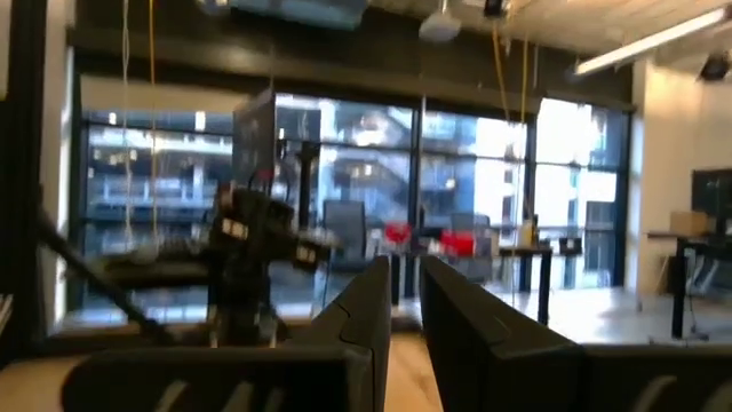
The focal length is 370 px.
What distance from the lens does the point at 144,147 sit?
3.475 meters

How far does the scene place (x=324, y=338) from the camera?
0.198 ft

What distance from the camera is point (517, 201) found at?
4.430 m

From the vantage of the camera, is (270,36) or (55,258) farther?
(270,36)

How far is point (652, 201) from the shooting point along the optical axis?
4.659 meters

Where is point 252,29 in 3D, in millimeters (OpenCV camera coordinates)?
(-1183, -1735, 3603)

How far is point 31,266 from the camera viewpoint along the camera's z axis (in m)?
0.612

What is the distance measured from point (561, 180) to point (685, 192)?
171.0cm

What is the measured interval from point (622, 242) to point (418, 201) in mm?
2892

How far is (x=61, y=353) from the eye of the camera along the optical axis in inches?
24.83

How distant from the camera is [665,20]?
3.951 metres

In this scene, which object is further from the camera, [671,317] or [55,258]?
[671,317]

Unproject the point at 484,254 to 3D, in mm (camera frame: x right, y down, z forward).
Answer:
(832, 359, 2768)

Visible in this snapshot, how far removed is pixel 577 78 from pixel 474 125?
5.087 ft

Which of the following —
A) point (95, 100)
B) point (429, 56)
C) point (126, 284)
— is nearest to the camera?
point (126, 284)

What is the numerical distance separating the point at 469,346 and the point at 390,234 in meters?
3.140

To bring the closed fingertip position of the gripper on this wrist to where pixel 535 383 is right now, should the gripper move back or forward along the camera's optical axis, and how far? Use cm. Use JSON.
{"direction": "back", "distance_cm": 6.4}

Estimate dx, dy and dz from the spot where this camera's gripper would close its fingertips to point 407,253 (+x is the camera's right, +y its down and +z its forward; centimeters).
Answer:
(24.2, 32.2, 258.7)

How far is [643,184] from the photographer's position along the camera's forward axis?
462.8cm

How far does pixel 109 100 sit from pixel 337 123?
2.149 metres

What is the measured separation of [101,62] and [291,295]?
2744mm

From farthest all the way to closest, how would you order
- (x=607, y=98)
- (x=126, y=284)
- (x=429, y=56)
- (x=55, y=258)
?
(x=607, y=98)
(x=429, y=56)
(x=126, y=284)
(x=55, y=258)

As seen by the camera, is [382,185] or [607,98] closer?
[382,185]

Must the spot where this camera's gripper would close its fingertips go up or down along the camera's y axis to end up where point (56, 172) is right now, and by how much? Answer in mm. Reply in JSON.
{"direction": "up", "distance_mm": 305}

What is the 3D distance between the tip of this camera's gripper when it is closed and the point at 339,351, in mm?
75

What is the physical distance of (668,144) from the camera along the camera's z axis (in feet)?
15.379

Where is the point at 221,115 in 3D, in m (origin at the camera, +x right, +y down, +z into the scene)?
(-1.501, -0.905, 3.650)
